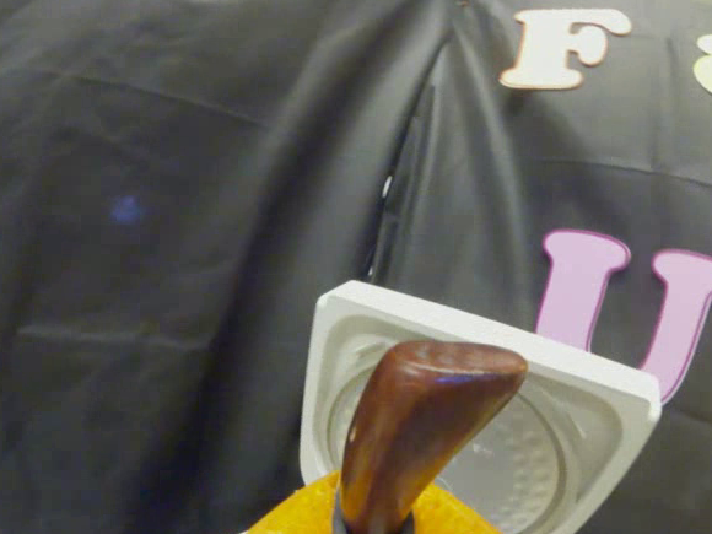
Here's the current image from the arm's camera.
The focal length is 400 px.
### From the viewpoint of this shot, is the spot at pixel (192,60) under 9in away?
No

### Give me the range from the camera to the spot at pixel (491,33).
28.3in

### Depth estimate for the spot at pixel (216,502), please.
23.5in

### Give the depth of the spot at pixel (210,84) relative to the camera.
21.7in

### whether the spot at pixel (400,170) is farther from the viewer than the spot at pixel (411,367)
Yes

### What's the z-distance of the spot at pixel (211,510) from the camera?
23.2in

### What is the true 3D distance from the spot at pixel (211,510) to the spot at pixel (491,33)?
50.4in

